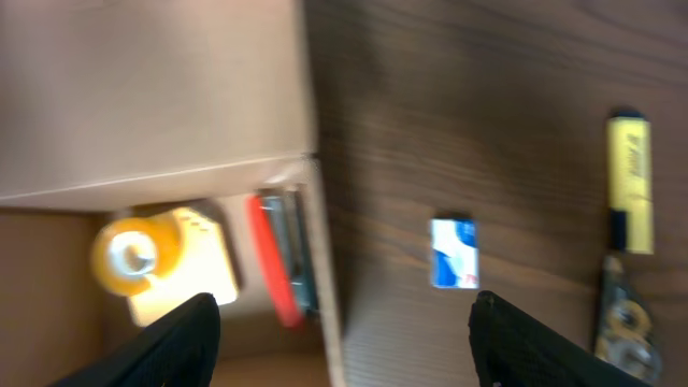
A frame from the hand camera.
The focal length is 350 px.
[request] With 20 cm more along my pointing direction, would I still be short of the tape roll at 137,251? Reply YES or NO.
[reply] NO
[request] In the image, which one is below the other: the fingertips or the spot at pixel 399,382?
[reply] the spot at pixel 399,382
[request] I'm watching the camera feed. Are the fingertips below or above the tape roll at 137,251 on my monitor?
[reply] below
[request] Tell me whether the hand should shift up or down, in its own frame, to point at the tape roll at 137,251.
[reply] down
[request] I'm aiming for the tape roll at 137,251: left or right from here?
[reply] left
